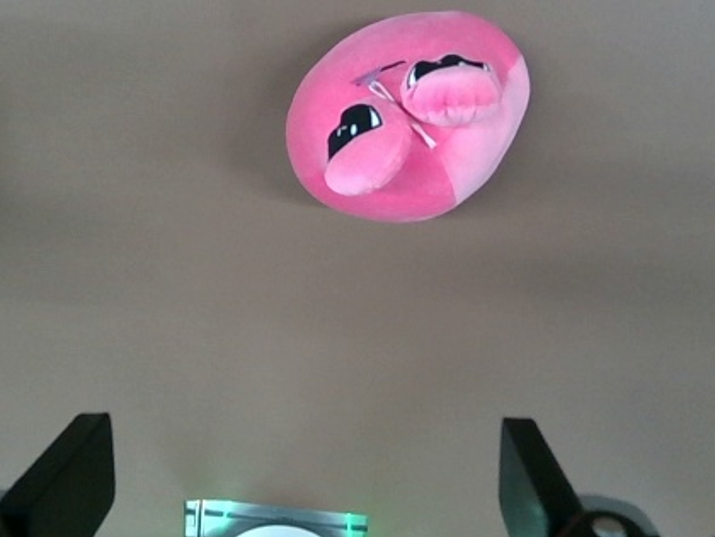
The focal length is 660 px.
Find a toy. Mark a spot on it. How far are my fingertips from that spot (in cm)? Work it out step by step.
Where the fingertips would meet: pixel (314, 433), depth ≈ 16.4 cm
Toy: pixel (406, 115), depth ≈ 39.6 cm
Forward = object depth - fingertip depth = 39.6 - 16.4 = 23.2 cm
Right of the fingertips ≈ 3.9 cm
Down from the fingertips ≈ -10.7 cm
Total distance = √(forward² + right² + down²) = √(23.2² + 3.9² + (-10.7)²) = 25.8 cm
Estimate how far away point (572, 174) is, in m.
0.582
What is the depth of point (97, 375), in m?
0.648
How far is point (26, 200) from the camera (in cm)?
59.0
